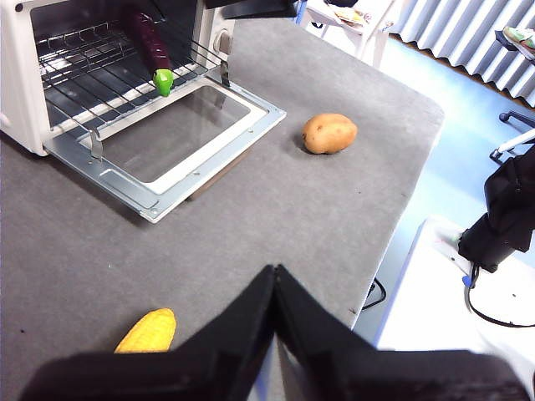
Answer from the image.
The side of the image the small brown potato must move toward to reach the eggplant is the left.
The way the small brown potato must go, vertically in the frame, to land at the eggplant is up.
